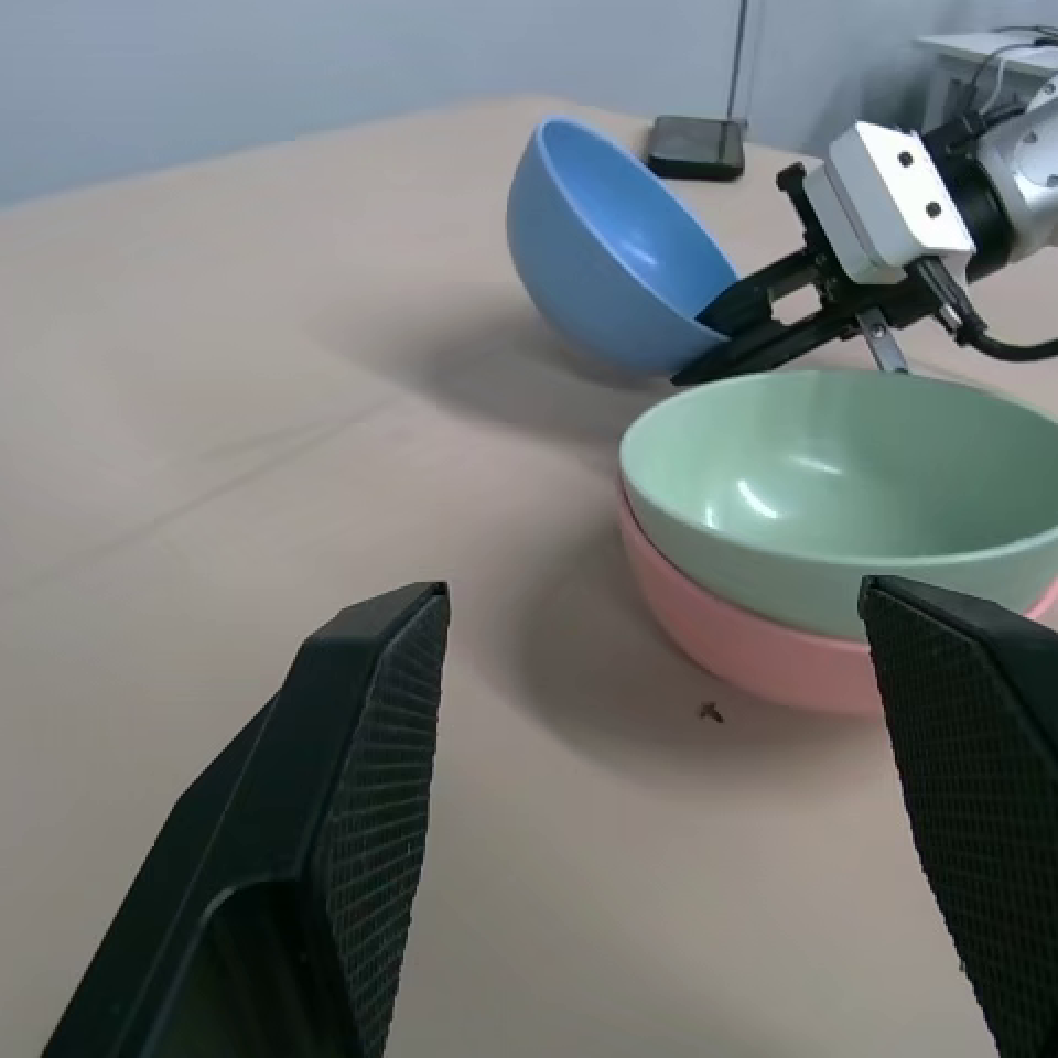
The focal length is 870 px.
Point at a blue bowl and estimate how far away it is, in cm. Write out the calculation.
Pixel: (618, 265)
Edge pixels: (518, 165), (703, 351)
Apparent size = sqrt((703 - 518)^2 + (351 - 165)^2) = 262 px
Real size: about 10.7 cm
Distance from the camera = focal length * real size / apparent size = 870 * 10.7 / 262 = 35.5 cm
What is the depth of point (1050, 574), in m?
0.226
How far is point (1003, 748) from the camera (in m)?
0.069
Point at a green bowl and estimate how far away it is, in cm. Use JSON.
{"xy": [785, 486], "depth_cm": 32.8}
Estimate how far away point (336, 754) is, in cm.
6.5
